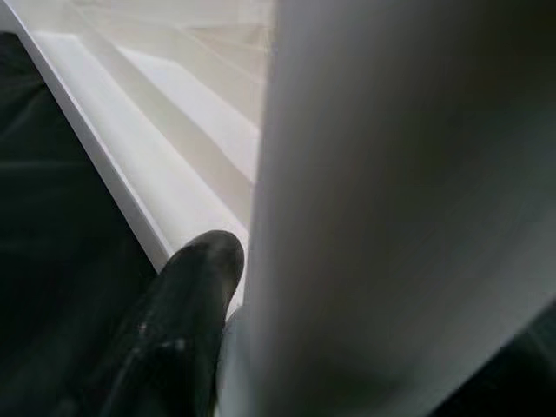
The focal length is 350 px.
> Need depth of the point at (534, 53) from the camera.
0.096 m
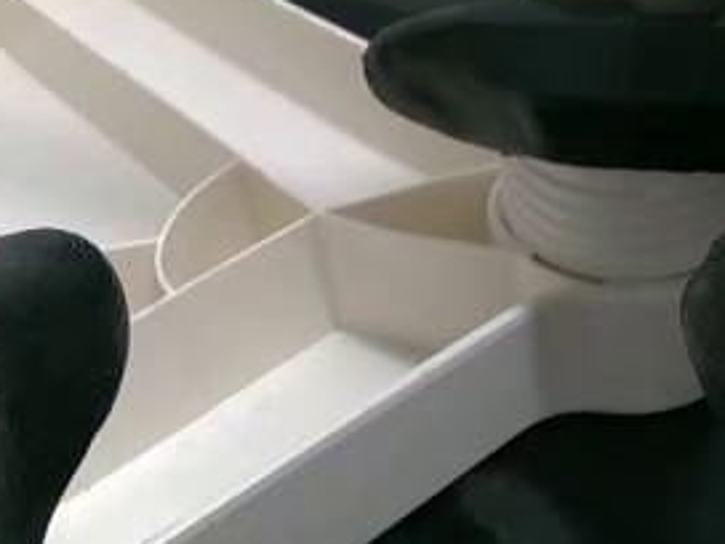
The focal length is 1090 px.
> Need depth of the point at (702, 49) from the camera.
0.156 m
